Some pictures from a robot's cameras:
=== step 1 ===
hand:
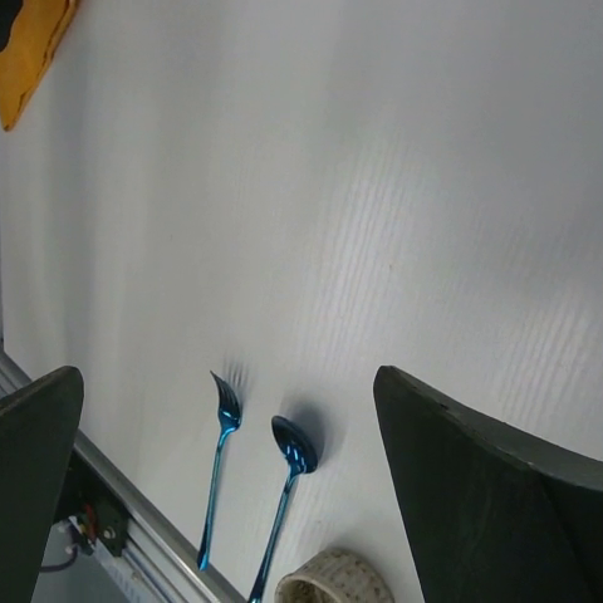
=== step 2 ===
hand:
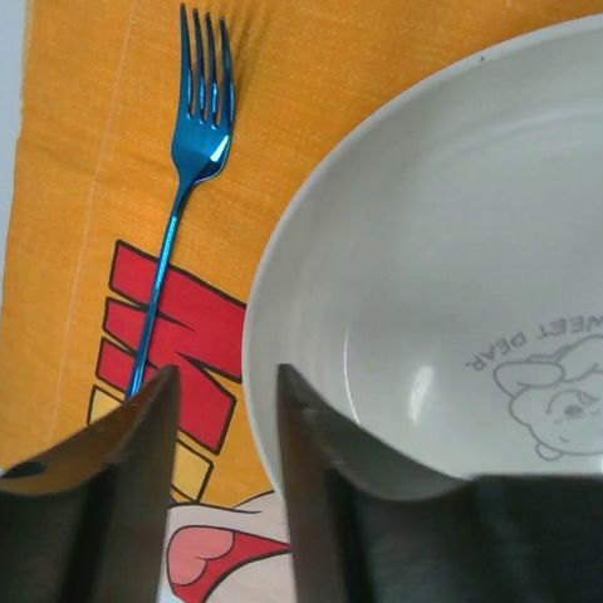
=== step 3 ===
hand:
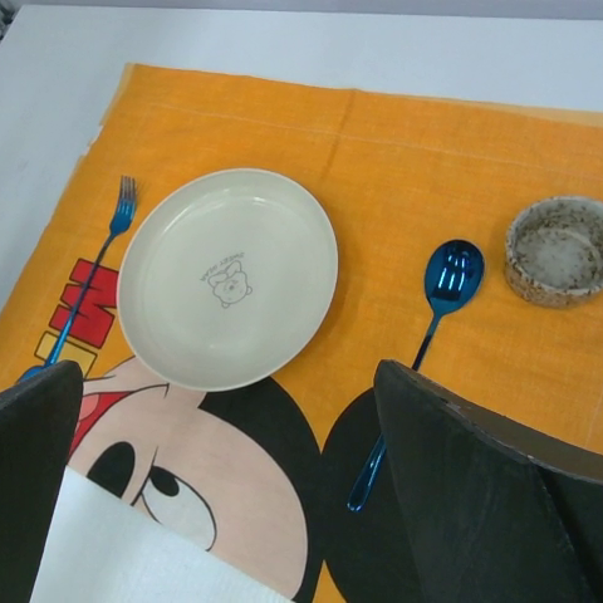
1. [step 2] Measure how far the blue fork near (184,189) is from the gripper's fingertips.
0.079 m
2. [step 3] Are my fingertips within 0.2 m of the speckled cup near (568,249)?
No
